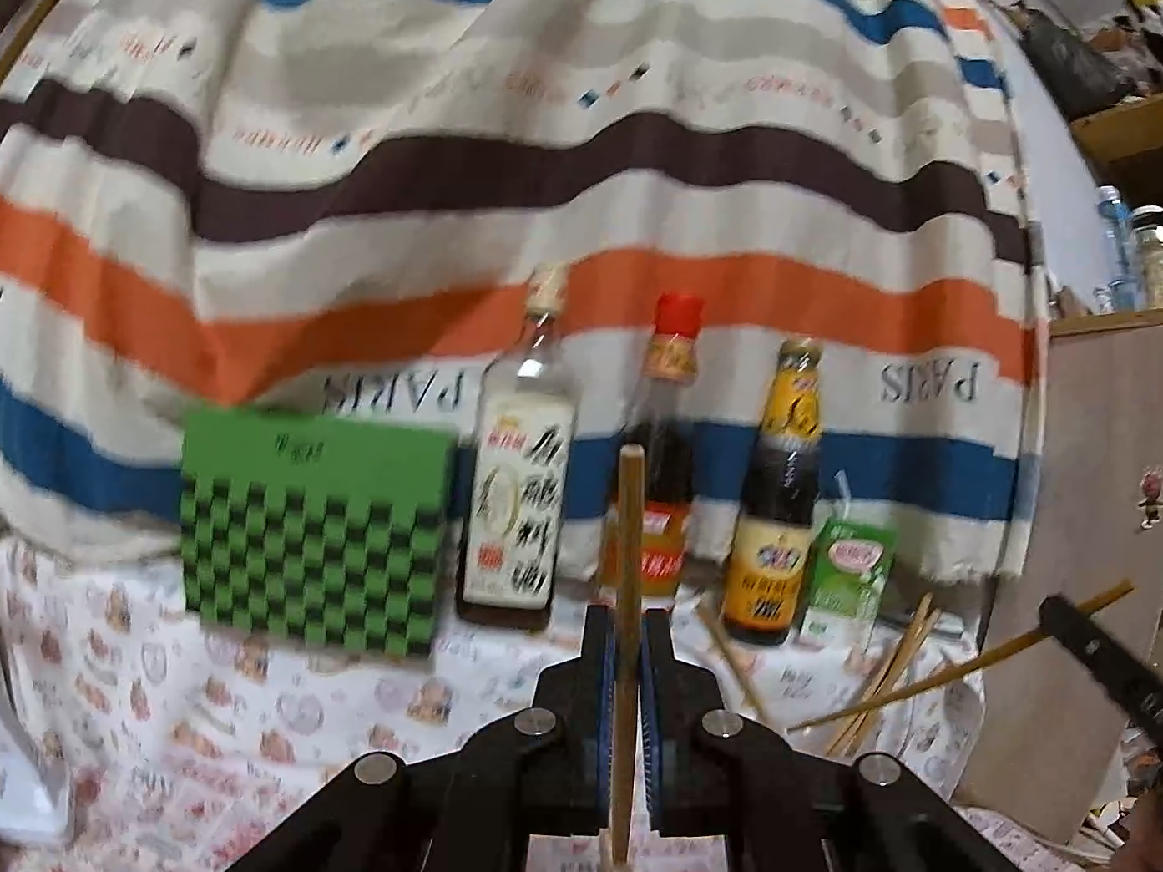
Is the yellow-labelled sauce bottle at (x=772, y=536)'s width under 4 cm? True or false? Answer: false
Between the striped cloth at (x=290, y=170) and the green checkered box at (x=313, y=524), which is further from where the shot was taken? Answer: That would be the striped cloth.
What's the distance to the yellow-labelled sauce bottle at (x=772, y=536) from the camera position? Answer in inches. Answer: Maybe 14.9 in.
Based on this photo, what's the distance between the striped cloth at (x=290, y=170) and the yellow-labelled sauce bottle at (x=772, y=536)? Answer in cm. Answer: It's about 49.8 cm.
